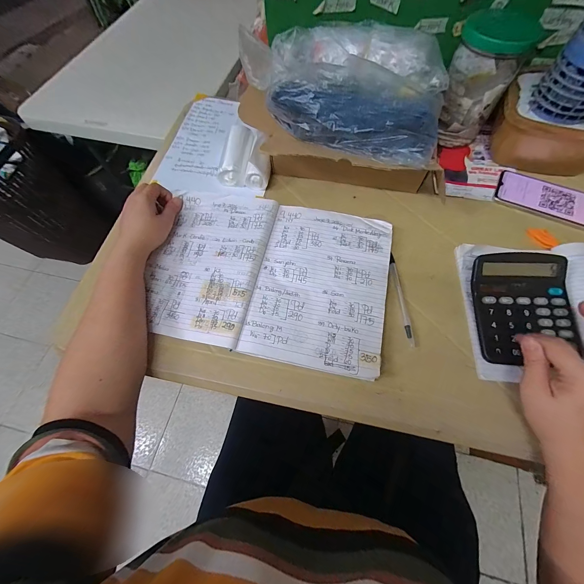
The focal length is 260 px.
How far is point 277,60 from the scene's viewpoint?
1.184ft

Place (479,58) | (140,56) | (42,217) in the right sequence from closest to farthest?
(479,58)
(42,217)
(140,56)

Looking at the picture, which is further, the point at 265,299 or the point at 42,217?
the point at 42,217

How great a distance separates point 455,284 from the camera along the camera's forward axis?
0.388 m

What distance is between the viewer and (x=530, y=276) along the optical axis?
351 millimetres

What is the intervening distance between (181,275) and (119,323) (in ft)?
0.362

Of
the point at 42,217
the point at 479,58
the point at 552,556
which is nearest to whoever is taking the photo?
the point at 552,556

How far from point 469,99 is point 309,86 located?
0.275 m

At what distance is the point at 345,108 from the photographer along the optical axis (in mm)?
362

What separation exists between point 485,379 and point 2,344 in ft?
4.852

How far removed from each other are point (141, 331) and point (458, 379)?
0.414 metres

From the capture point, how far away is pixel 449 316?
36.9 cm

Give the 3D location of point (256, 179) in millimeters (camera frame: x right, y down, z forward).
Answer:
(-61, -193, 453)

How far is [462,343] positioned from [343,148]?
323mm

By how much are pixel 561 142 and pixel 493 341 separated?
0.335 metres

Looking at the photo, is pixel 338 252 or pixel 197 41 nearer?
pixel 338 252

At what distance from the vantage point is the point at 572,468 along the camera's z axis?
0.256 metres

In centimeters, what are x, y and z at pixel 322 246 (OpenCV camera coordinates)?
(4.7, -7.0, 40.4)

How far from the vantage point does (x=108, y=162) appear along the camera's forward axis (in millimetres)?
1083

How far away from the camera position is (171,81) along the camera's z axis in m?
1.385

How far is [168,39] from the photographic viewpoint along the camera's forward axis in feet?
4.166

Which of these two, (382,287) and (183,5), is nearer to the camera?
(382,287)

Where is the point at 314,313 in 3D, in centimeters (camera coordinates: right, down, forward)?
(3.1, 2.9, 36.4)
